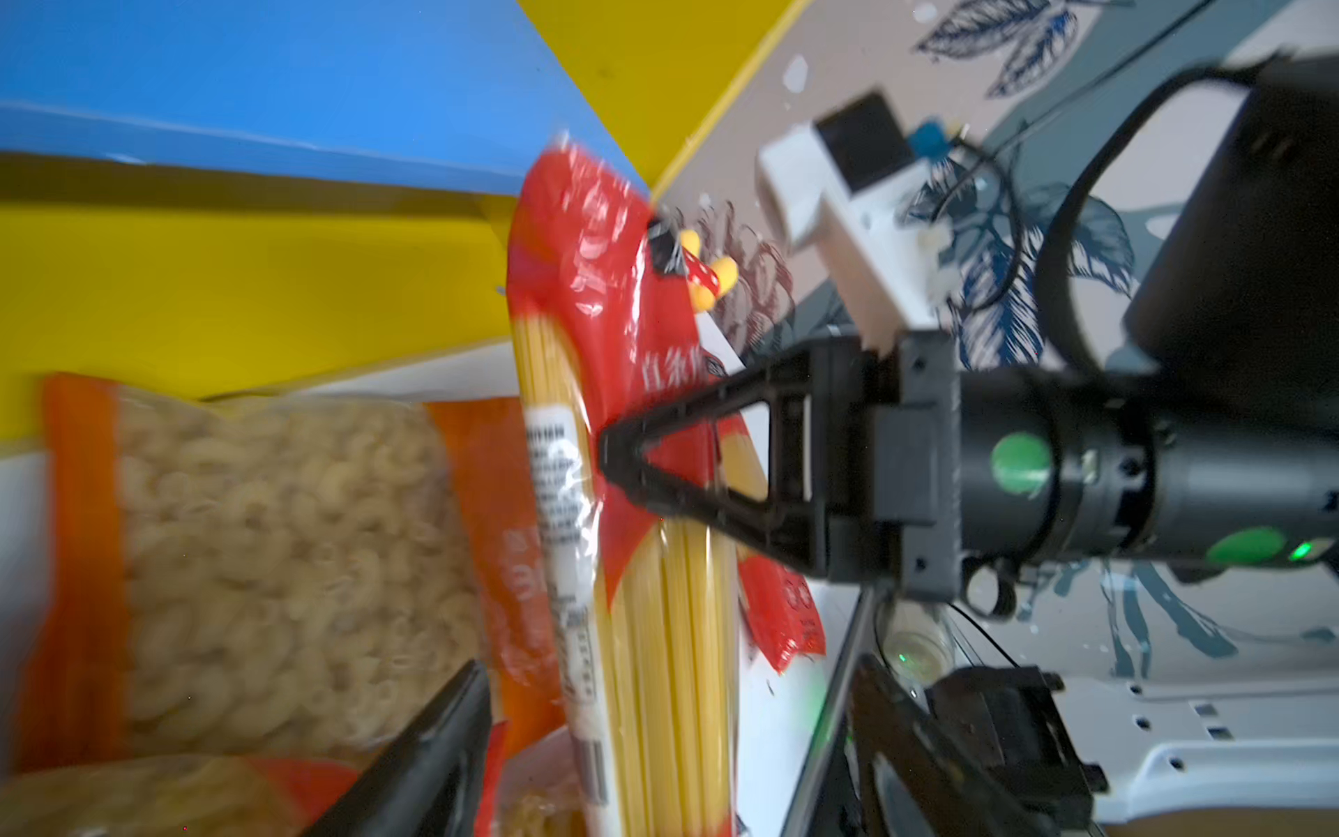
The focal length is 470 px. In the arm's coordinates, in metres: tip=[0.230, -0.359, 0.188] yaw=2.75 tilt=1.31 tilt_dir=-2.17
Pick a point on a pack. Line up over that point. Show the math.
Pack: at (653, 579)
Spot straight below the gripper: (422, 781)
Gap right in the picture ≈ 0.032 m
Gap up in the picture ≈ 0.046 m
Picture right, in the arm's axes = (cos(yaw), sin(yaw)) = (cos(2.75), sin(2.75)) = (-0.924, 0.382)
Picture up, in the arm's axes = (-sin(yaw), cos(yaw)) = (-0.382, -0.924)
Move = gap right × picture right + gap up × picture up = 0.032 × (-0.924, 0.382) + 0.046 × (-0.382, -0.924) = (-0.047, -0.030) m
New position = tip + move = (0.230, -0.359) + (-0.047, -0.030) = (0.183, -0.389) m
Length of the move = √((-0.047)² + (-0.030)²) = 0.056 m
Already lined up (within 0.02 m)? 0.056 ≥ 0.02, so no
